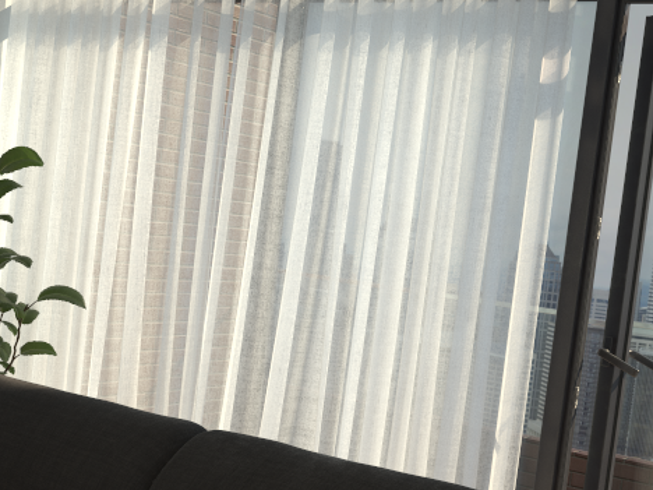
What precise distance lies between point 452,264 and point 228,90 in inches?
50.4

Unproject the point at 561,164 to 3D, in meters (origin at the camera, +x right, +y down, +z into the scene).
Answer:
(0.74, -0.25, 3.97)

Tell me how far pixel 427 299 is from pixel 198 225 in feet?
3.03

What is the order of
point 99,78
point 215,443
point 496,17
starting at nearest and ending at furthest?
1. point 215,443
2. point 496,17
3. point 99,78

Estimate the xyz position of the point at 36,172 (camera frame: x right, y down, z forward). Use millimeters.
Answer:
(-1127, -283, 4771)

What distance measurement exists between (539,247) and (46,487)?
1776mm

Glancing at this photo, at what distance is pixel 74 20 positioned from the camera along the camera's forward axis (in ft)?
15.3

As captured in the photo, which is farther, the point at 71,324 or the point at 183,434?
the point at 71,324

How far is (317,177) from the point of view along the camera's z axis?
4103 millimetres

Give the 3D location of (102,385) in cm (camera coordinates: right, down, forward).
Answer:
(-83, 52, 454)

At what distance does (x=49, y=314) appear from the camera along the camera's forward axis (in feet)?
15.4

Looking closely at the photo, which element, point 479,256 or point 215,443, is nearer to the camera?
point 215,443

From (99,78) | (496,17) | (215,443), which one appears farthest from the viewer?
(99,78)

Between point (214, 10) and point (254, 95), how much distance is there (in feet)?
1.31

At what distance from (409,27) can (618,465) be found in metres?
1.55

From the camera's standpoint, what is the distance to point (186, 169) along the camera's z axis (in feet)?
14.3

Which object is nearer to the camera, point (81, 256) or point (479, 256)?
point (479, 256)

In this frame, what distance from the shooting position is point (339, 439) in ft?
13.2

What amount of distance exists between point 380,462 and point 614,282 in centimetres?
95

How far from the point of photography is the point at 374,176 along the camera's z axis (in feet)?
13.1

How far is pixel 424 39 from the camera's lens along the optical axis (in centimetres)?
395

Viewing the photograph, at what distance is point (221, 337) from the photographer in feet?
14.1

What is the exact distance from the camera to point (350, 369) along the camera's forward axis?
13.1ft
